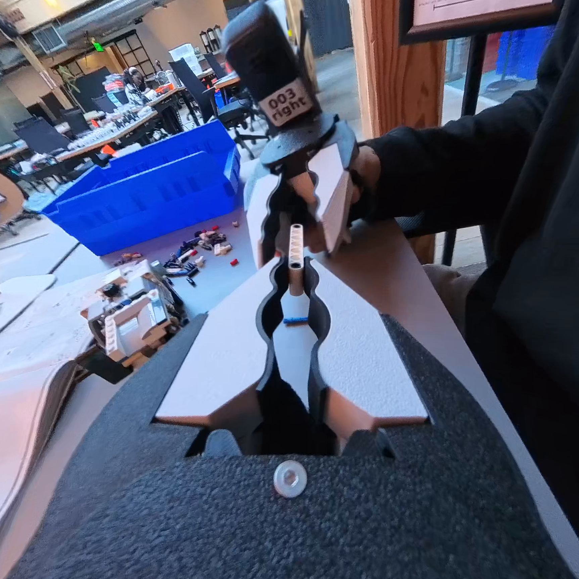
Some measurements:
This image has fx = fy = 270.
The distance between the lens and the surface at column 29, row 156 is 3.89 m.
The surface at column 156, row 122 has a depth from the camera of 3.63 m.
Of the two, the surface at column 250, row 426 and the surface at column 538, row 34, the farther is the surface at column 538, row 34.
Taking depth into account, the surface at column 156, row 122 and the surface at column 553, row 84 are 4.39 m apart.
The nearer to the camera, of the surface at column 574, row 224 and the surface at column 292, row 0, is the surface at column 574, row 224.
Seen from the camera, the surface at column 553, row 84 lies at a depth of 0.26 m.
